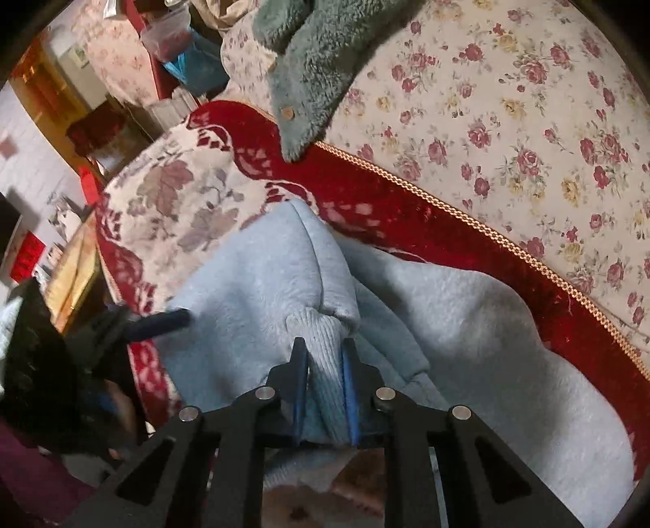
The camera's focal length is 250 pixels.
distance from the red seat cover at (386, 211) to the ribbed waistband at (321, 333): 0.25 m
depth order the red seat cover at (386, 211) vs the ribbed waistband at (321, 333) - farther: The red seat cover
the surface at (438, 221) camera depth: 0.28 m
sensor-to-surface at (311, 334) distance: 0.12 m
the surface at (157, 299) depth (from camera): 0.34 m
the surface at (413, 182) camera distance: 0.29 m
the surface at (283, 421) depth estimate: 0.07 m
